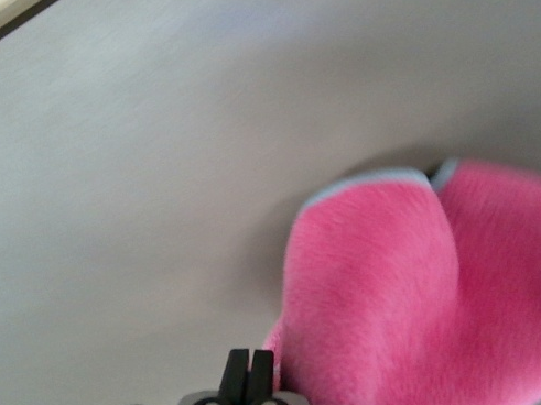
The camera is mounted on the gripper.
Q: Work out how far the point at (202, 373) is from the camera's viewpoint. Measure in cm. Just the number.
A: 23.9
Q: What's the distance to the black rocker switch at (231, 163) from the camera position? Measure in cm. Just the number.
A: no black rocker switch in view
